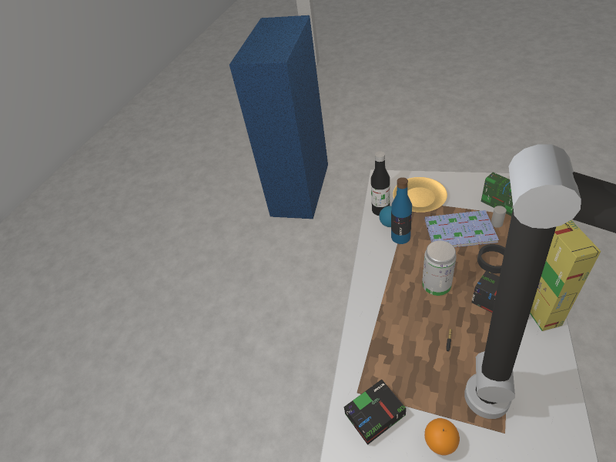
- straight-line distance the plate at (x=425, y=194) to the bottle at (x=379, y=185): 0.2 m
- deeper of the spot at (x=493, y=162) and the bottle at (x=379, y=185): the spot at (x=493, y=162)
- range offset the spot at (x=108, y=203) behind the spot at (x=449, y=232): 1.3 m
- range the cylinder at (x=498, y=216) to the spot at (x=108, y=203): 2.3 m
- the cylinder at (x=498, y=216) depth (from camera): 1.3 m
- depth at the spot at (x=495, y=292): 1.1 m
